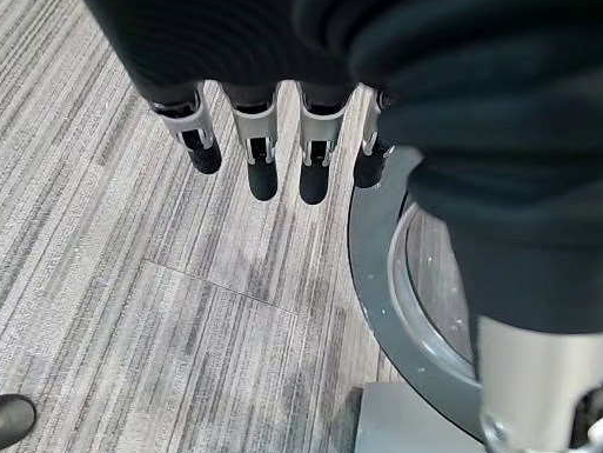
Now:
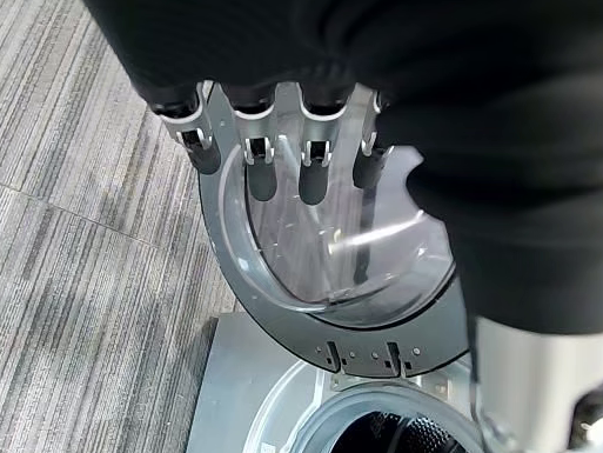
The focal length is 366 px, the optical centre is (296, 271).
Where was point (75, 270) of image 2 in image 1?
[228, 342]
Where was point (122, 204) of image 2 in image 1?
[266, 275]
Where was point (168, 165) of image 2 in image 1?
[304, 233]
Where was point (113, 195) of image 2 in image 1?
[258, 268]
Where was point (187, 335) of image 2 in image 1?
[331, 408]
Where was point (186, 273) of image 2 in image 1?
[326, 339]
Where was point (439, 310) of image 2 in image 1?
out of view
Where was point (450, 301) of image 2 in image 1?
out of view
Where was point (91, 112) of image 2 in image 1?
[238, 195]
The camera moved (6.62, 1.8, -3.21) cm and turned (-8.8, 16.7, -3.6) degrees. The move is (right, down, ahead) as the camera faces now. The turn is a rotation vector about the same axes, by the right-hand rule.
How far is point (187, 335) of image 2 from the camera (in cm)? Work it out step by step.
Match in image 1: (331, 408)
Lens distortion: small
Corrected for the turn = (331, 408) rotated by (8.8, -16.7, 3.6) degrees = (217, 347)
Parallax in x = 217 − 187 = 30 px
Pixels from centre = 217 − 296 = -79 px
Depth = (focal length × move right − pixels from centre × move ahead) / parallax = (366 × 6.62 − (-79) × (-3.21)) / 30 = (2422.92 − 253.59) / 30 = 2169.33 / 30 = 72.3 cm
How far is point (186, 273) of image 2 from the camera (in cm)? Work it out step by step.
Match in image 1: (326, 339)
Lens distortion: small
Corrected for the turn = (326, 339) rotated by (8.8, -16.7, 3.6) degrees = (216, 281)
Parallax in x = 216 − 186 = 30 px
Pixels from centre = 216 − 296 = -80 px
Depth = (focal length × move right − pixels from centre × move ahead) / parallax = (366 × 6.62 − (-80) × (-3.21)) / 30 = (2422.92 − 256.8) / 30 = 2166.12 / 30 = 72.2 cm
